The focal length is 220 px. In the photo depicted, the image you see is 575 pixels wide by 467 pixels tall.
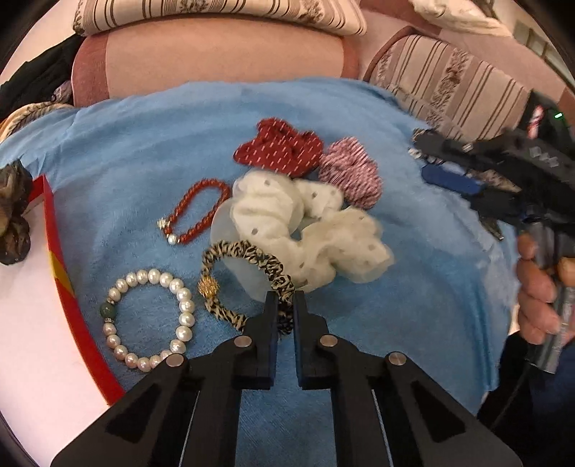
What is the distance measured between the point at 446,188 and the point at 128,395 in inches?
9.72

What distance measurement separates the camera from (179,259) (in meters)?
0.144

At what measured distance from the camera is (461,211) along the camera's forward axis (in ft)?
0.876

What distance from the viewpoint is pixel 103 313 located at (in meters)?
0.101

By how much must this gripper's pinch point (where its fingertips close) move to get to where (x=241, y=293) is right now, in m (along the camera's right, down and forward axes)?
(-0.029, 0.000, 0.010)

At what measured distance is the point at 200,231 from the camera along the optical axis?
0.530ft

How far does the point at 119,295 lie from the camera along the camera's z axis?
113 millimetres

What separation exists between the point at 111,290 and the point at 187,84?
0.435 meters

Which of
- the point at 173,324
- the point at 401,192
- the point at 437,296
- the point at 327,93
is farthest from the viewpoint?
the point at 327,93

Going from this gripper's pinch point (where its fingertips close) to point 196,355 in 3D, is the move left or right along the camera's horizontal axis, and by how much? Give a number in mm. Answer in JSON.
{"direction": "left", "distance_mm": 53}

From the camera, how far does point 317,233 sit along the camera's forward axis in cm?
13.8

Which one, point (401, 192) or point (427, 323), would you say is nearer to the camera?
point (427, 323)

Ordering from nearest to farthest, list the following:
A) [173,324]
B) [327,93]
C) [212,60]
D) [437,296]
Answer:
[173,324] < [437,296] < [212,60] < [327,93]

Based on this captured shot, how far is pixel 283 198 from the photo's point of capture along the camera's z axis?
148 millimetres

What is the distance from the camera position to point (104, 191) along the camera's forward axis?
148 mm

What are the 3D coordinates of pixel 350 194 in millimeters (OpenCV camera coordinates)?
(63, -45, 206)

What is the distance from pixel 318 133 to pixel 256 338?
0.938 feet

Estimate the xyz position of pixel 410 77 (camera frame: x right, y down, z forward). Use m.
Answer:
(0.386, -0.508, 0.463)

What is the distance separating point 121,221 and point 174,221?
0.047 meters

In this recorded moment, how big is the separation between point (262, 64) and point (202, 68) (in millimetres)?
147

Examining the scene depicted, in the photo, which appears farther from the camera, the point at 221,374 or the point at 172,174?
the point at 172,174

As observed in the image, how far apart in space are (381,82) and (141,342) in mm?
829

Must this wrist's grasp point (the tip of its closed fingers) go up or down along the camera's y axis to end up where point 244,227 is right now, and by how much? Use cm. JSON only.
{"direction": "up", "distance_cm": 4.3}

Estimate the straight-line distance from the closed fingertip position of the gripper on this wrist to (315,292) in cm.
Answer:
3.0

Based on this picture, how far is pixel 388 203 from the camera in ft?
0.777

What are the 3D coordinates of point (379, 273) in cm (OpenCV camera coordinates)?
(6.2, 2.2, 13.7)

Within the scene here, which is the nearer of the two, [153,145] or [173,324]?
[173,324]
